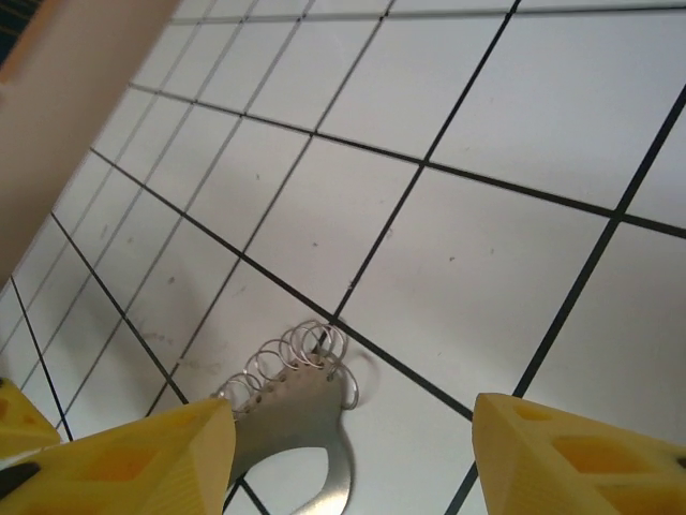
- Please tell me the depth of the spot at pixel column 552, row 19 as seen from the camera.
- 22.1 cm, roughly.
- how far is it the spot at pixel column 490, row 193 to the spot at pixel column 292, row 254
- It's about 12.5 cm.
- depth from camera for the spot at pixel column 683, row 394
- The depth is 13.9 cm.
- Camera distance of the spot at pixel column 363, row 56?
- The depth is 30.0 cm.
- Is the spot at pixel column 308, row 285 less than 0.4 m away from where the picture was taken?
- yes
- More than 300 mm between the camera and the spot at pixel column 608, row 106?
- no
